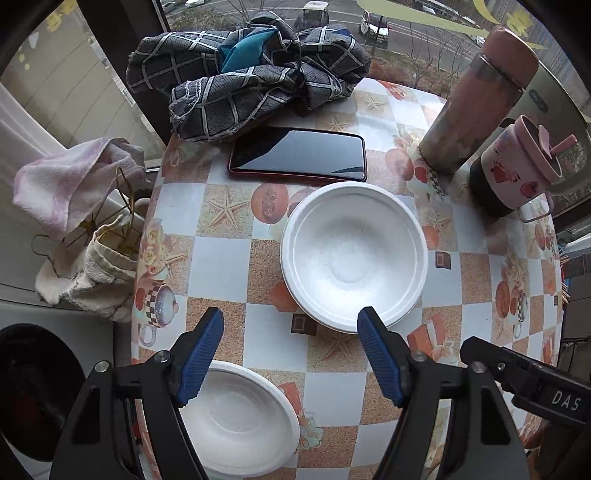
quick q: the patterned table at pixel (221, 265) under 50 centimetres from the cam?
yes
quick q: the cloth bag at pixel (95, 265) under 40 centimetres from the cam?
yes
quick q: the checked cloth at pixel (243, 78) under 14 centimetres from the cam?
no
